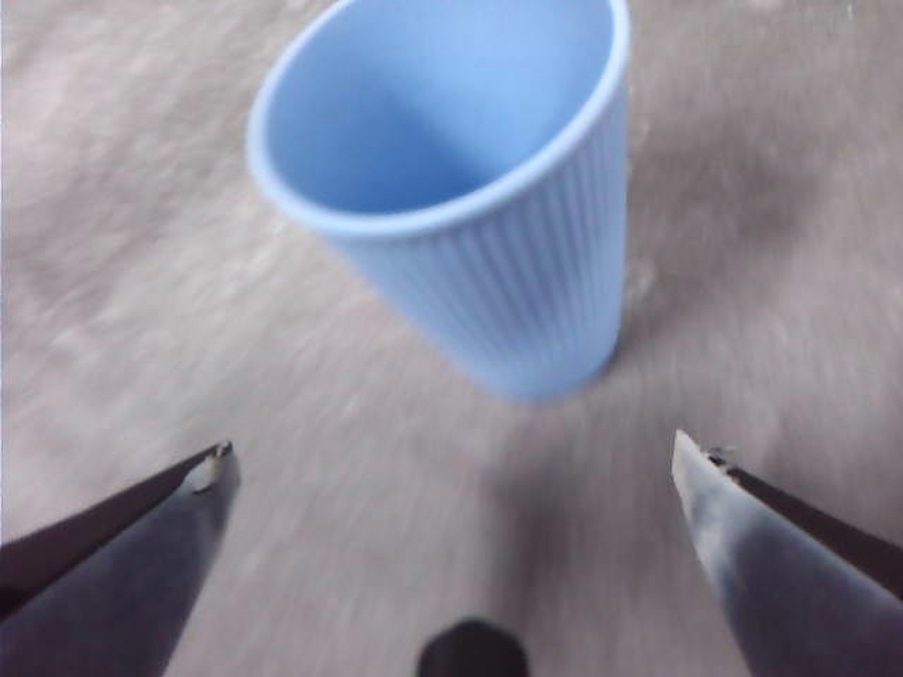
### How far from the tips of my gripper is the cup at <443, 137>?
9.7 cm.

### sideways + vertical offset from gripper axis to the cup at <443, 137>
Left: 0.5 cm, up: 6.0 cm.

